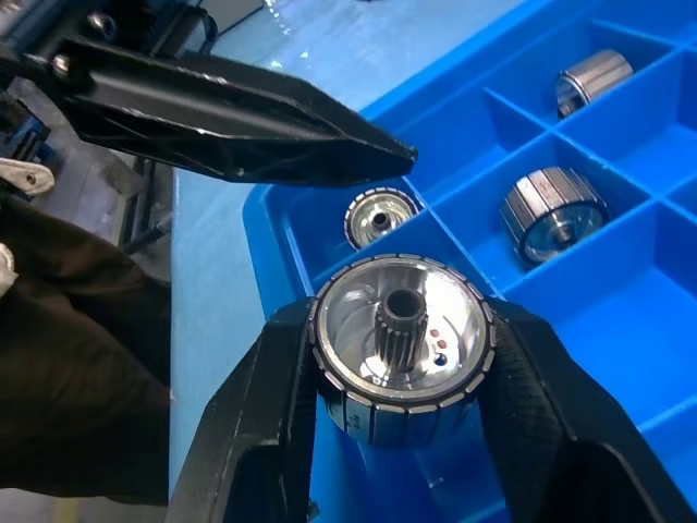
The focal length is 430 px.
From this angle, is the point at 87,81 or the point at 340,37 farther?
the point at 340,37

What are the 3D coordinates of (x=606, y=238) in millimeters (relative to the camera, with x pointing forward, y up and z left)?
(135, 7, -84)

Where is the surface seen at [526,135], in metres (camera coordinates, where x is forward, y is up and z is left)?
(0.186, 0.055, -0.080)

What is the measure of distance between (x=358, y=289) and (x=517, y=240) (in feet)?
0.331

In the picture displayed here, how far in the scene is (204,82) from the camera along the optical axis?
3.54 inches

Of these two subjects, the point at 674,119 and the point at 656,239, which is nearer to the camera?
the point at 656,239

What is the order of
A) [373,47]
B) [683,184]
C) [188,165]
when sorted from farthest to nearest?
[373,47] → [683,184] → [188,165]

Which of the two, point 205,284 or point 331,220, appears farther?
point 205,284

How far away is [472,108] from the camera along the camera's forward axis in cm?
20.0

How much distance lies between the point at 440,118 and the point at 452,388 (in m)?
0.154

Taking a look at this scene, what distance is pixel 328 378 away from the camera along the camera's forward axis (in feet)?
0.255

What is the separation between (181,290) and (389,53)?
0.255 metres

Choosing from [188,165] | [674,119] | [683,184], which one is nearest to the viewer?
[188,165]

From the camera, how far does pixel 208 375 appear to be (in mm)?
228

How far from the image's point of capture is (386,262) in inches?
3.67

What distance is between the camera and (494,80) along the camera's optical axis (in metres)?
0.196

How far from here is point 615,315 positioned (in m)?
0.149

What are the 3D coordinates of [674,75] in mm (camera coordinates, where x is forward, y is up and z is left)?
(165, 72, -129)

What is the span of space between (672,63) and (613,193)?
0.196ft

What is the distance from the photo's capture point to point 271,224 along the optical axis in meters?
0.180

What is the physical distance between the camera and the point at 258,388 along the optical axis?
6.7 cm

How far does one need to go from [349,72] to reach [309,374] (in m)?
0.351
